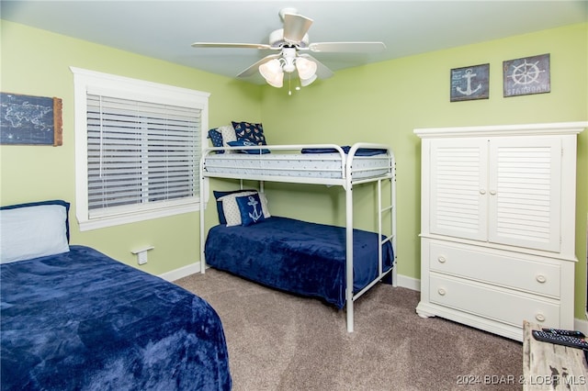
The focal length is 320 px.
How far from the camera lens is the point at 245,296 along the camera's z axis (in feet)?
9.84

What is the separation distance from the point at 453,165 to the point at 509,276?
2.87 ft

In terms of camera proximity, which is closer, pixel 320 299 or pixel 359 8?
pixel 359 8

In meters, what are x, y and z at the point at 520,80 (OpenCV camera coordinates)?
(1.79, -0.91, 2.54)

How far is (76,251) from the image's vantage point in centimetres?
229

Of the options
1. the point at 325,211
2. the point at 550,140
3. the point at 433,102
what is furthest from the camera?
the point at 325,211

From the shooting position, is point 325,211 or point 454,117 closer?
point 454,117

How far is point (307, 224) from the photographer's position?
11.9ft

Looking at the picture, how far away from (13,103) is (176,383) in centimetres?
227

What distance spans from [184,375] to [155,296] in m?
0.41

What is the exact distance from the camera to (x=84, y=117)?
8.83 ft

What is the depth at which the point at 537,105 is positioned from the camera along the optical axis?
2.49m

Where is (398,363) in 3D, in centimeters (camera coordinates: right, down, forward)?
(66, 106, 203)

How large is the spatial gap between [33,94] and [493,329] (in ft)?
12.4

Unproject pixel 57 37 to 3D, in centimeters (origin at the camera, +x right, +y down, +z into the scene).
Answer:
(-185, -124, 252)

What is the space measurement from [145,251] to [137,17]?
2029 mm

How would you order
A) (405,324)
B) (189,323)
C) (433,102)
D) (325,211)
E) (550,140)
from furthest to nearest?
(325,211) → (433,102) → (405,324) → (550,140) → (189,323)

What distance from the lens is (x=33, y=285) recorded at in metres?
1.72

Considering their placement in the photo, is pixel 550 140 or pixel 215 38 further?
pixel 215 38

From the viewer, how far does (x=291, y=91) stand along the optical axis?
13.0 ft

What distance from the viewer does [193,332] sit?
4.93ft

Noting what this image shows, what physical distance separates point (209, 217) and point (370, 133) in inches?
79.6

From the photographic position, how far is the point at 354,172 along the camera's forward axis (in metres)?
2.50
